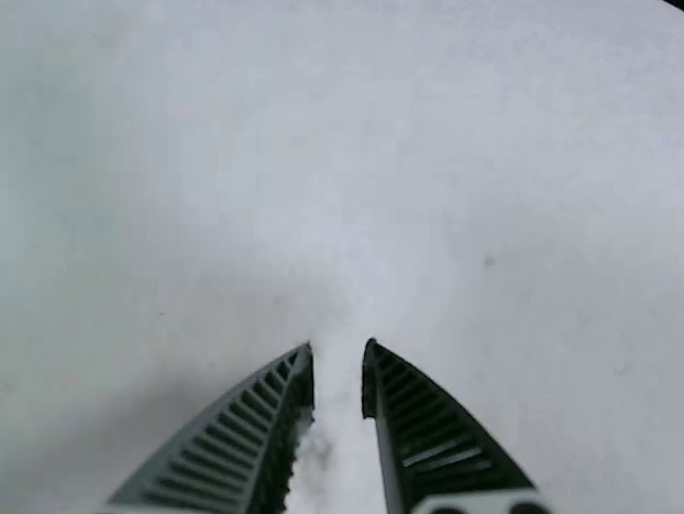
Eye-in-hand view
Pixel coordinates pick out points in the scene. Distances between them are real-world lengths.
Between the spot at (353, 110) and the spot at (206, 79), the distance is 5.6 cm.
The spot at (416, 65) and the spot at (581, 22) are 8.6 cm apart.
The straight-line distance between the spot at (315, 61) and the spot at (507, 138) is 8.2 cm.
